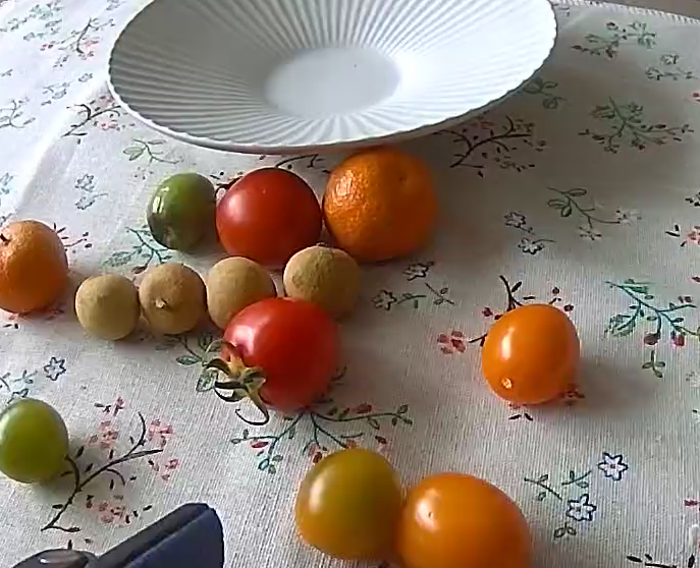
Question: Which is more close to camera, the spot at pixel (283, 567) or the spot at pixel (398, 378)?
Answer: The spot at pixel (283, 567)

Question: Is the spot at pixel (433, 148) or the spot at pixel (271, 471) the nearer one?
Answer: The spot at pixel (271, 471)

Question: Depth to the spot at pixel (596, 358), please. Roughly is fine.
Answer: Approximately 247 mm

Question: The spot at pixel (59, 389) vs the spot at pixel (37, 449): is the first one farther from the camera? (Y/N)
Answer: Y

